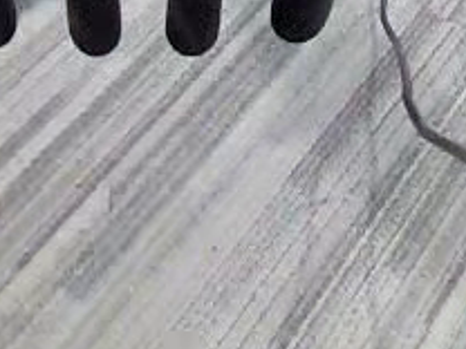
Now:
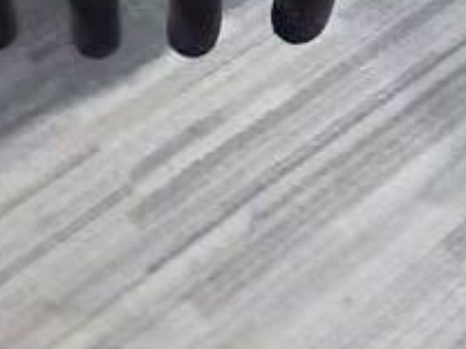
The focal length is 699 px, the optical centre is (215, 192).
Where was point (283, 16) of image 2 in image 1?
on the gripper
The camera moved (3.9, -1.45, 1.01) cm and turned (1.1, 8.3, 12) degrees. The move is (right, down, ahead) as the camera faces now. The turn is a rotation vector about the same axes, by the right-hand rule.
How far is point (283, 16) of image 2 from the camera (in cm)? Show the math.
Match in image 1: it moves with the camera, so can't triangulate
Depth by eye: about 18.1 cm
